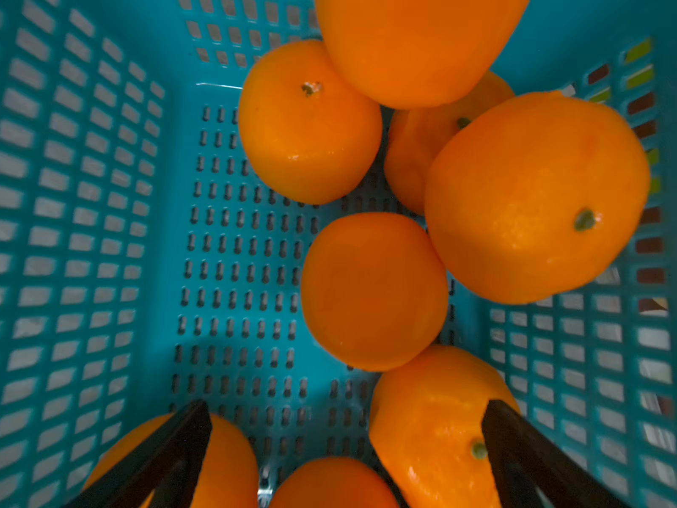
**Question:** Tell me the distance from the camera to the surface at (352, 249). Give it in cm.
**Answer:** ~13.0 cm.

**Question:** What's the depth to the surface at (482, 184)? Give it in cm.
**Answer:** ~10.0 cm.

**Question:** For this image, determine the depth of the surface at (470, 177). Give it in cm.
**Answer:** ~10.3 cm.

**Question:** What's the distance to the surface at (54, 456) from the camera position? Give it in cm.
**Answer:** ~11.9 cm.

